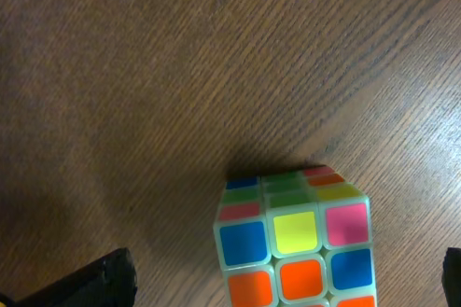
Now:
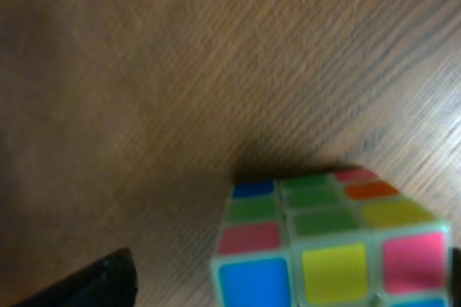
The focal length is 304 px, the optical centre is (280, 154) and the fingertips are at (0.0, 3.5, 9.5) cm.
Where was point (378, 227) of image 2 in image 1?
[322, 201]
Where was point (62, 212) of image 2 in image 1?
[92, 204]
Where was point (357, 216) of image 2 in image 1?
[311, 195]
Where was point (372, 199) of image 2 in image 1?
[324, 185]
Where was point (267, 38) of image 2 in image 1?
[250, 70]
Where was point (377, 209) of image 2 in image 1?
[325, 191]
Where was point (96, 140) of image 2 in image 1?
[120, 147]
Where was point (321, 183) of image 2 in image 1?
[292, 177]
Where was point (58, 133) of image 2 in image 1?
[90, 144]
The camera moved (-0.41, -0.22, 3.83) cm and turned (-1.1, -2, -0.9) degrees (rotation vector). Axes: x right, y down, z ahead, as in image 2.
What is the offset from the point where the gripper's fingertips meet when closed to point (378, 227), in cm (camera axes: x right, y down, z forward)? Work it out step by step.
In image 1: (322, 201)
Lens distortion: small
Without the rotation = (322, 201) rotated by (1.1, 2, 0.9) degrees = (332, 196)
Parallax in x = 332 - 378 = -46 px
Pixels from centre = 332 - 280 = 52 px
Depth = (focal length * move right - pixels from centre * move ahead) / parallax = (304 * (-0.41) - 52 * 3.83) / (-46) = (-124.64 - 199.16) / (-46) = -323.8 / (-46) = 7.0 cm
Right of the camera = (x - centre x) * depth / focal length = (378 - 280) * 7.0 / 304 = 2.3 cm
Down from the camera = (y - centre y) * depth / focal length = (227 - 154) * 7.0 / 304 = 1.7 cm
From the fingertips = (right, down, depth) - fingertips = (2.3, 1.7, 7.0) - (0.0, 3.5, 9.5) = (2.3, -1.8, -2.5) cm
Is that point where the fingertips would close? no
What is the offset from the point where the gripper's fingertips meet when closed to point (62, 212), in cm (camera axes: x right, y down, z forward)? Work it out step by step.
In image 1: (92, 204)
Lens distortion: small
Without the rotation = (92, 204) rotated by (1.1, 2, 0.9) degrees = (106, 194)
Parallax in x = 106 - 62 = 44 px
Pixels from centre = 106 - 280 = -174 px
Depth = (focal length * move right - pixels from centre * move ahead) / parallax = (304 * (-0.41) - (-174) * 3.83) / 44 = (-124.64 - (-666.42)) / 44 = 541.78 / 44 = 12.3 cm
Right of the camera: about -9.0 cm
Down from the camera: about 2.4 cm
From the fingertips = (right, down, depth) - fingertips = (-9.0, 2.4, 12.3) - (0.0, 3.5, 9.5) = (-9.0, -1.1, 2.8) cm
Is that point where the fingertips would close? no
